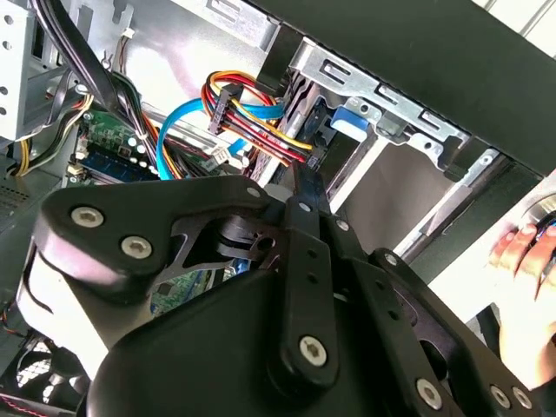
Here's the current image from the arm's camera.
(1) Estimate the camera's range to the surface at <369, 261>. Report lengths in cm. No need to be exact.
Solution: Approximately 12 centimetres.
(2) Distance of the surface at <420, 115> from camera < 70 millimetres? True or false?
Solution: False.
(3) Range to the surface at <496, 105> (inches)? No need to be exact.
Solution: Approximately 5 inches.
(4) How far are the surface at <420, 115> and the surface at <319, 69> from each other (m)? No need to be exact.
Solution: Approximately 0.05 metres.
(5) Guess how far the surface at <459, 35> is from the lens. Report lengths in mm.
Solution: Approximately 120 millimetres.
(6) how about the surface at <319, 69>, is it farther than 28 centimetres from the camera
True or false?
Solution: False.
